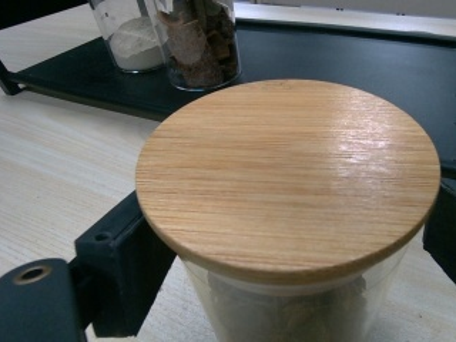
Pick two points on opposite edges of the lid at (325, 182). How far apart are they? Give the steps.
Real size ≈ 6.1 cm
Edge pixels: (137, 182), (438, 182)
Apparent size = 438 - 137 = 301 px
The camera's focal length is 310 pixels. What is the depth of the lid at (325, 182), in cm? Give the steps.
Distance = focal length · real size / apparent size = 310 · 6.1 / 301 = 6.3 cm
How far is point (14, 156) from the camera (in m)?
0.215
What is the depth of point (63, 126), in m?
0.241
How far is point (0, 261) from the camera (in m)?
0.151
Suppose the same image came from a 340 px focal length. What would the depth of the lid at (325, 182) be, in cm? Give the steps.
Distance = focal length · real size / apparent size = 340 · 6.1 / 301 = 6.9 cm
